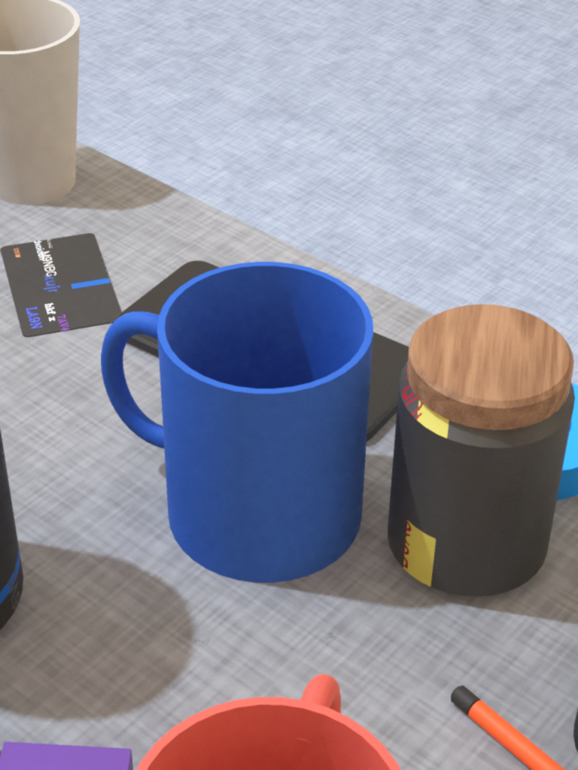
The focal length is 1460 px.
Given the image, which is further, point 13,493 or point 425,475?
point 13,493

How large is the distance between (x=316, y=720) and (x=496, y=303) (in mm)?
1527

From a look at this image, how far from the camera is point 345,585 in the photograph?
0.633 m

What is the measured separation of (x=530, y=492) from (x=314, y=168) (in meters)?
1.659

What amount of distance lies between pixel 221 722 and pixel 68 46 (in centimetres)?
46.4

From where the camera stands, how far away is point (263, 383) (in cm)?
67.2

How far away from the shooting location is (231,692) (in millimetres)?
587

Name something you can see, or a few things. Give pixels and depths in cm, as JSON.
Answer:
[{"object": "mug", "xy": [252, 447], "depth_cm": 58.2}]

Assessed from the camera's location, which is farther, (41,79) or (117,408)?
(41,79)

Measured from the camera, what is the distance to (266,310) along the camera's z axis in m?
0.644

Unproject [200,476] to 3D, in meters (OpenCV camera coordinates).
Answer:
(-0.037, 0.038, 0.604)

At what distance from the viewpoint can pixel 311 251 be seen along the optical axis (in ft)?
6.674

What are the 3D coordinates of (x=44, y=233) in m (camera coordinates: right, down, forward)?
(-0.140, -0.087, 0.837)

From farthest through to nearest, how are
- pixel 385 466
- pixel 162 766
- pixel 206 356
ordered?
pixel 385 466 > pixel 206 356 > pixel 162 766

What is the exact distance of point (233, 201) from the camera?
212.9 cm

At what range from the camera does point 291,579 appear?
2.080 ft

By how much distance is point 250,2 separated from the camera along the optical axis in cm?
263.4

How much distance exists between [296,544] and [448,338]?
0.367 ft
